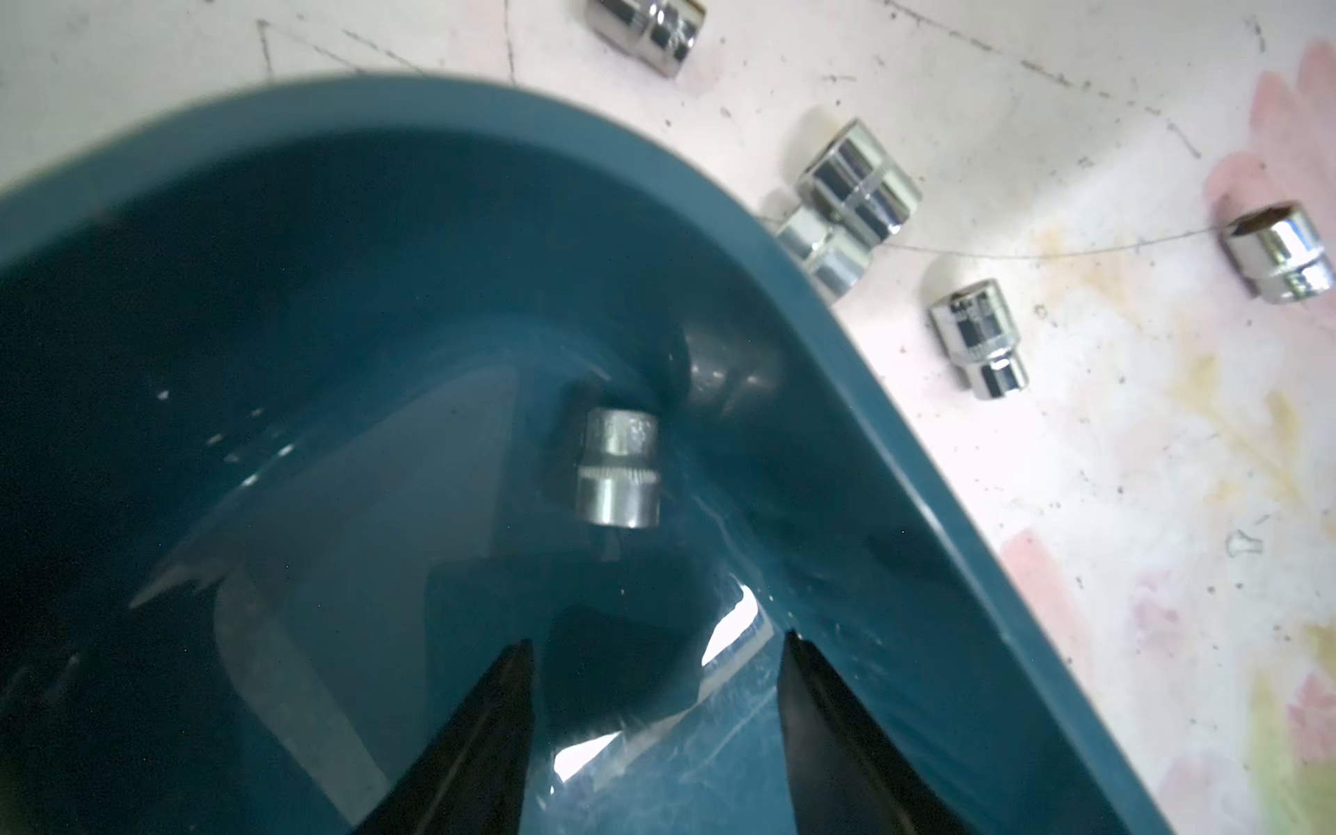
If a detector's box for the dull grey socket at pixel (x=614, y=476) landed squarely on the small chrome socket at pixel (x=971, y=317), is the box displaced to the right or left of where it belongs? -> Right
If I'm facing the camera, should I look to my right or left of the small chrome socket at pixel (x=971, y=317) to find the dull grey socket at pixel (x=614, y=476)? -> Right
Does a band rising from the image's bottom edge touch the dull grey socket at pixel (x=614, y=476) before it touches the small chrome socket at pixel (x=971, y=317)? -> Yes
